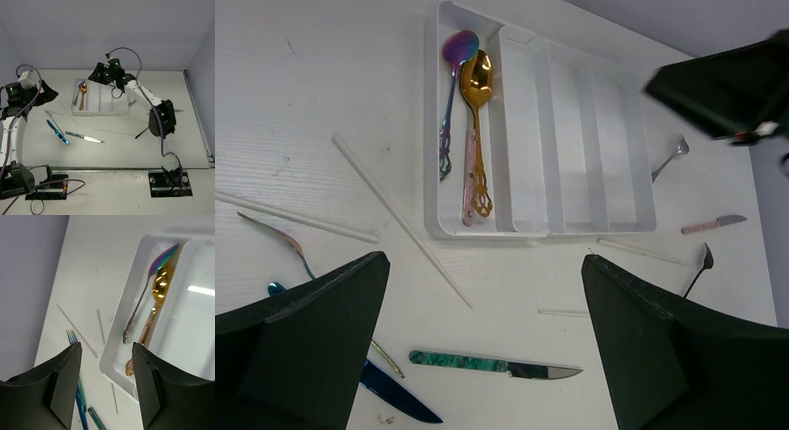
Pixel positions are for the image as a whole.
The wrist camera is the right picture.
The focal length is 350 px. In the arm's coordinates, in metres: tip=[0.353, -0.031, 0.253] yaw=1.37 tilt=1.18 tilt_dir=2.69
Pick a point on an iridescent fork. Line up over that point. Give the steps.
Iridescent fork: pixel (295, 244)
Where the gripper would land: (371, 282)
Gap right in the picture ≈ -0.071 m
Gap up in the picture ≈ 0.032 m
Picture right, in the arm's axes = (cos(yaw), sin(yaw)) = (cos(1.37), sin(1.37)) = (0.199, 0.980)
Picture up, in the arm's axes = (-sin(yaw), cos(yaw)) = (-0.980, 0.199)
Move = gap right × picture right + gap up × picture up = -0.071 × (0.199, 0.980) + 0.032 × (-0.980, 0.199) = (-0.045, -0.063) m
Goal = tip + move = (0.353, -0.031) + (-0.045, -0.063) = (0.308, -0.094) m
Distance to move = √((-0.045)² + (-0.063)²) = 0.077 m
Lined up before moving (within 0.02 m)? 0.077 ≥ 0.02, so no
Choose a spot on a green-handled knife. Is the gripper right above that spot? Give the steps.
Green-handled knife: pixel (484, 365)
Where the gripper would land: (371, 282)
Gap right in the picture ≈ 0.127 m
Gap up in the picture ≈ -0.087 m
Picture right, in the arm's axes = (cos(yaw), sin(yaw)) = (cos(1.37), sin(1.37)) = (0.199, 0.980)
Picture up, in the arm's axes = (-sin(yaw), cos(yaw)) = (-0.980, 0.199)
Move = gap right × picture right + gap up × picture up = 0.127 × (0.199, 0.980) + (-0.087) × (-0.980, 0.199) = (0.111, 0.107) m
Goal = tip + move = (0.353, -0.031) + (0.111, 0.107) = (0.464, 0.076) m
Distance to move = √(0.111² + 0.107²) = 0.154 m
Lined up (within 0.02 m)? 0.154 ≥ 0.02, so no
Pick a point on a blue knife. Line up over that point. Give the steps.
Blue knife: pixel (400, 403)
Where the gripper would land: (371, 282)
Gap right in the picture ≈ 0.036 m
Gap up in the picture ≈ -0.116 m
Picture right, in the arm's axes = (cos(yaw), sin(yaw)) = (cos(1.37), sin(1.37)) = (0.199, 0.980)
Picture up, in the arm's axes = (-sin(yaw), cos(yaw)) = (-0.980, 0.199)
Move = gap right × picture right + gap up × picture up = 0.036 × (0.199, 0.980) + (-0.116) × (-0.980, 0.199) = (0.121, 0.012) m
Goal = tip + move = (0.353, -0.031) + (0.121, 0.012) = (0.474, -0.019) m
Distance to move = √(0.121² + 0.012²) = 0.122 m
Lined up before moving (within 0.02 m)? 0.122 ≥ 0.02, so no
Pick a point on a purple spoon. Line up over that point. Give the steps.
Purple spoon: pixel (452, 89)
Where the gripper would land: (371, 282)
Gap right in the picture ≈ 0.069 m
Gap up in the picture ≈ 0.223 m
Picture right, in the arm's axes = (cos(yaw), sin(yaw)) = (cos(1.37), sin(1.37)) = (0.199, 0.980)
Picture up, in the arm's axes = (-sin(yaw), cos(yaw)) = (-0.980, 0.199)
Move = gap right × picture right + gap up × picture up = 0.069 × (0.199, 0.980) + 0.223 × (-0.980, 0.199) = (-0.205, 0.112) m
Goal = tip + move = (0.353, -0.031) + (-0.205, 0.112) = (0.148, 0.081) m
Distance to move = √((-0.205)² + 0.112²) = 0.234 m
Lined up before moving (within 0.02 m)? 0.234 ≥ 0.02, so no
